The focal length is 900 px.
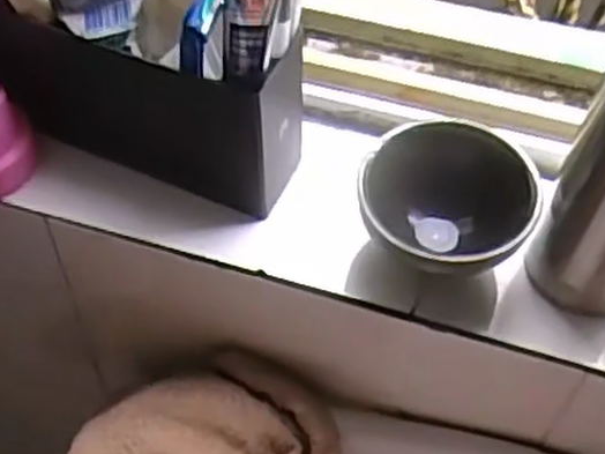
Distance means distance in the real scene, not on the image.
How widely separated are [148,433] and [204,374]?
51 millimetres

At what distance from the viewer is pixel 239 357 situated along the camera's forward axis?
1.783 ft

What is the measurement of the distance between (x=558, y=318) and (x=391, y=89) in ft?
0.545

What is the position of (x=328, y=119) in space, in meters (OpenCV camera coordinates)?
(0.015, -0.063, 0.539)

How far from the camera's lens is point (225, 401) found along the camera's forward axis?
53.3cm

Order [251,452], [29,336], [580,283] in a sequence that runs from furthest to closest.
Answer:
[29,336], [251,452], [580,283]

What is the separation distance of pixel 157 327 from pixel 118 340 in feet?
0.184

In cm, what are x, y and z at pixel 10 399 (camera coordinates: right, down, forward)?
(-38.7, 22.8, 115.2)

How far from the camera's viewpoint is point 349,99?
539 millimetres

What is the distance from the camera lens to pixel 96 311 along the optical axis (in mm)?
1180

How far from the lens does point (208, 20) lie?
1.275 feet

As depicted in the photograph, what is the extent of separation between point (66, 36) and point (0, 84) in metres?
0.055

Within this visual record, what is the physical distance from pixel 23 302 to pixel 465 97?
804 millimetres

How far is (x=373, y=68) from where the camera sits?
22.06 inches

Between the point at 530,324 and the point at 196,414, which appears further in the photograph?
the point at 196,414

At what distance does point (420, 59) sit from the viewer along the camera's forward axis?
56.9 cm

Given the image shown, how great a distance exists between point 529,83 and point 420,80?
2.51 inches

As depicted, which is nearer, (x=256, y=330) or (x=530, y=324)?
(x=530, y=324)

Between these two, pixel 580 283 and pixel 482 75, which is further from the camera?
pixel 482 75

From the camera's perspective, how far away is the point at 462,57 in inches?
22.31

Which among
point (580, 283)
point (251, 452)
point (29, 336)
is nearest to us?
point (580, 283)

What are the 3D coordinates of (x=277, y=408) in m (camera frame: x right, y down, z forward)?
(-0.015, 0.109, 0.531)

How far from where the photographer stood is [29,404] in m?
1.149
